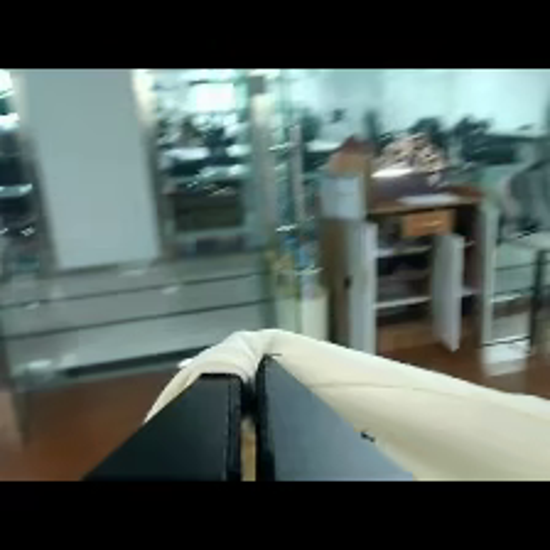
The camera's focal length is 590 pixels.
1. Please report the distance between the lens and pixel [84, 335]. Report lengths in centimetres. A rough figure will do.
280 cm
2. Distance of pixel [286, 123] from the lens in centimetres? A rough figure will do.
262 cm
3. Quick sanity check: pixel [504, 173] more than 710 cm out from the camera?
No
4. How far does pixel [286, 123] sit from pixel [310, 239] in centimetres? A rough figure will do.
52 cm
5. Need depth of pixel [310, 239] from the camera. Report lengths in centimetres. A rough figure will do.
266 cm
